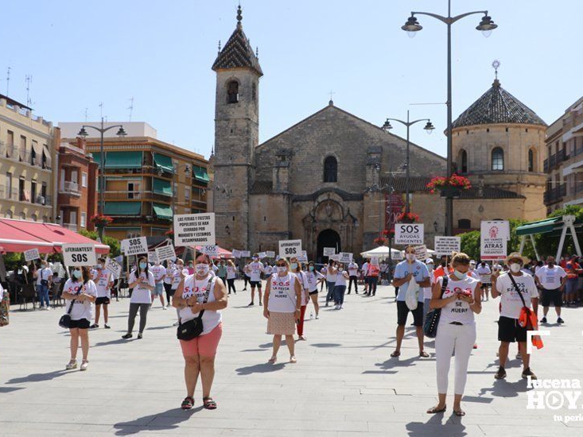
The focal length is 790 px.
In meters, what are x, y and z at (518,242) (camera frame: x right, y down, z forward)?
(11.82, 1.27, 41.84)

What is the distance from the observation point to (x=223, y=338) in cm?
1523

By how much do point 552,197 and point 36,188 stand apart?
35.0 m

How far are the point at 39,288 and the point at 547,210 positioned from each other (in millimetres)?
46298

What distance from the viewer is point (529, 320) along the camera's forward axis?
10.3 meters

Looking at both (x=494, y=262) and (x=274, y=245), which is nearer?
(x=494, y=262)

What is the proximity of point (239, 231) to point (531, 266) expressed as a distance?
3590cm

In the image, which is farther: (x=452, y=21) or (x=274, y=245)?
(x=274, y=245)

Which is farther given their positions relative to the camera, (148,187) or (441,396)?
(148,187)

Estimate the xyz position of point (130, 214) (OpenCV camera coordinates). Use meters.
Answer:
(-14.40, -0.39, 70.48)

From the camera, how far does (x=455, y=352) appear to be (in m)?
7.91

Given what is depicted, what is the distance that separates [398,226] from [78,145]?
3627cm

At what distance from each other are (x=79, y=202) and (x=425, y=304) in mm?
41759

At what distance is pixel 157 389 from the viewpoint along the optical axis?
936 centimetres

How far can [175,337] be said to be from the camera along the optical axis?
1556cm

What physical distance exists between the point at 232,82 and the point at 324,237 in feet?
47.9

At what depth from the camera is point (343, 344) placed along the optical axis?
47.1 feet

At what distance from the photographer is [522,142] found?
220 feet

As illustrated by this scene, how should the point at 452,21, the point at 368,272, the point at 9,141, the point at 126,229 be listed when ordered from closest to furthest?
the point at 452,21 → the point at 368,272 → the point at 9,141 → the point at 126,229

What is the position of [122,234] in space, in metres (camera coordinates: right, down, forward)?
(-15.10, 1.46, 70.77)

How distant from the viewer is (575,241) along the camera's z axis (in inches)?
1161

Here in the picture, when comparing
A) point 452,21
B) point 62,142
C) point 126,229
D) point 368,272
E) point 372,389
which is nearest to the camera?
point 372,389

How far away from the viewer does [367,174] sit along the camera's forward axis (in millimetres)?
62924
